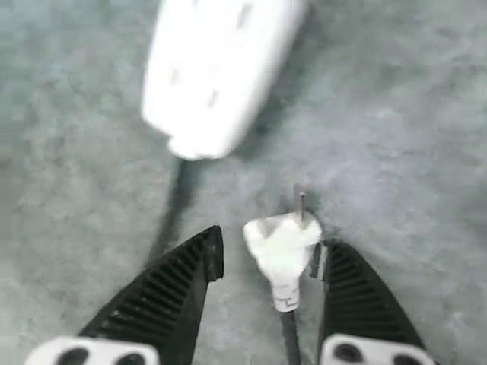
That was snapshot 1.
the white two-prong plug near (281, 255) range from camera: 4.5 inches
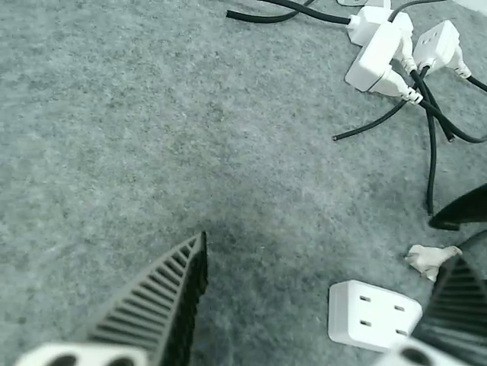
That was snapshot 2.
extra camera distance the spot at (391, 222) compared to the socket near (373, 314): 2.2 inches
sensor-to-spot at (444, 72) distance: 13.5 inches
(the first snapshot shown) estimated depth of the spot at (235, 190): 4.9 inches
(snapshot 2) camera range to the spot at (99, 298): 5.9 inches
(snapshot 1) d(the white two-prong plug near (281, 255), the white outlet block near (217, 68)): 2.5 inches
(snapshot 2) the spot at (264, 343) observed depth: 6.6 inches
